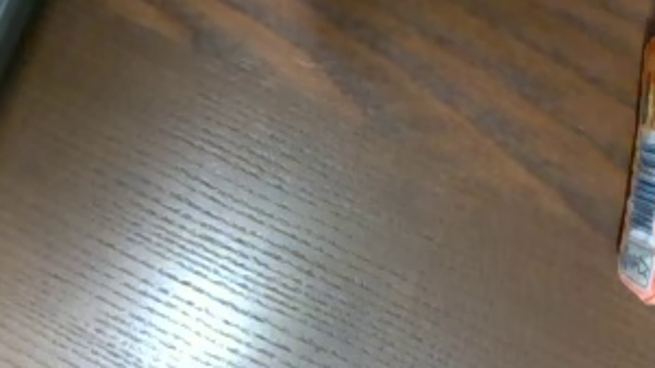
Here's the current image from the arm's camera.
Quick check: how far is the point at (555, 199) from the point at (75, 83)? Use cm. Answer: ~15.6cm
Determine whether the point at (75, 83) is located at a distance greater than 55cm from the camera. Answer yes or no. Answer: no
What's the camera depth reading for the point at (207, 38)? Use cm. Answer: Approximately 21.8cm.
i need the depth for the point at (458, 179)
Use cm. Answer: It's roughly 22.2cm from the lens.
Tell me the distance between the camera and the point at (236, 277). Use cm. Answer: The depth is 23.3cm.
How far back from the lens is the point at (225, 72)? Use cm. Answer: About 22.0cm from the camera.
